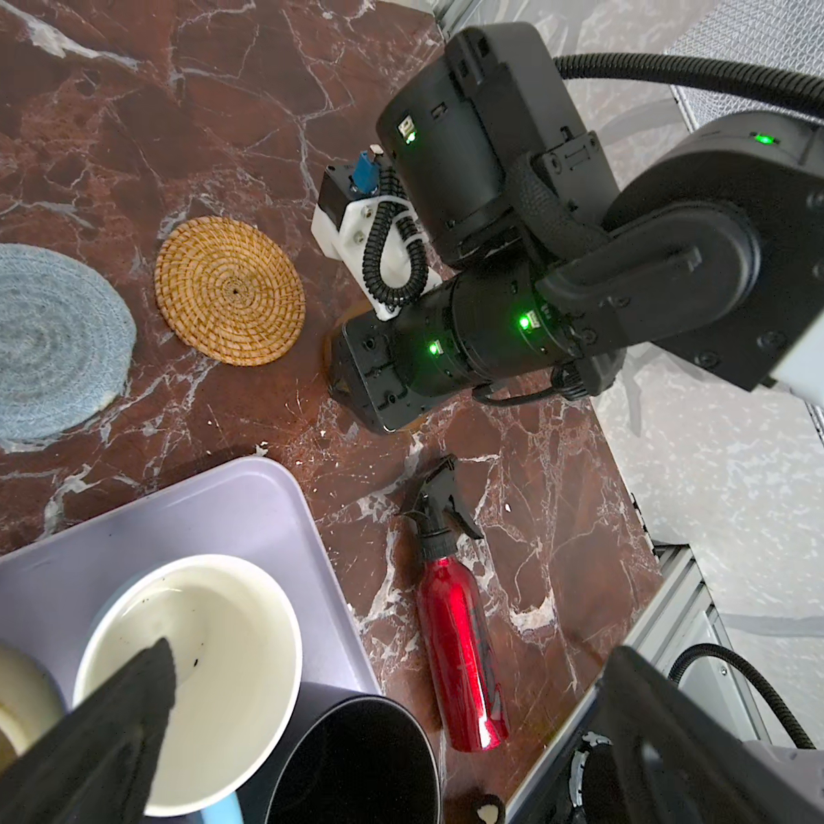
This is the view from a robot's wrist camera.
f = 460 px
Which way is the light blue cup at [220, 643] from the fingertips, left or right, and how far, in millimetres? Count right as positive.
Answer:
-90
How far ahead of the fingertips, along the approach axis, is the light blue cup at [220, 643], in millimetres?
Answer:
115
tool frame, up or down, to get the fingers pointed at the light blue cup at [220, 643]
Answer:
down
